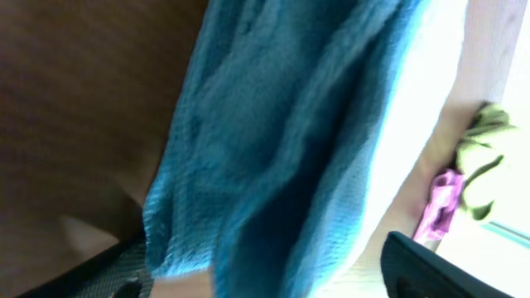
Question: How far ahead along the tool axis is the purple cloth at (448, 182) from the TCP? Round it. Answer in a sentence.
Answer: In the pointing direction, the distance still to close between the jaws and the purple cloth is 29 cm.

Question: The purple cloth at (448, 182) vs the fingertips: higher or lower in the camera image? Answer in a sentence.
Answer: In the camera image, the purple cloth at (448, 182) appears higher than the fingertips.

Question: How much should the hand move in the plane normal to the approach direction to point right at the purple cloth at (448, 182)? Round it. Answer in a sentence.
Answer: To line the gripper up with the purple cloth at (448, 182) in its own frame, it should move 29 cm to the right and 16 cm down.

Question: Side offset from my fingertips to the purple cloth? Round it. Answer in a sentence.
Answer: Compared with the fingertips, the purple cloth sits off to the side by 29 cm to the right.

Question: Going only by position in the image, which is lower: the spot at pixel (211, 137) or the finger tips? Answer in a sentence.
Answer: The finger tips are lower in the image.

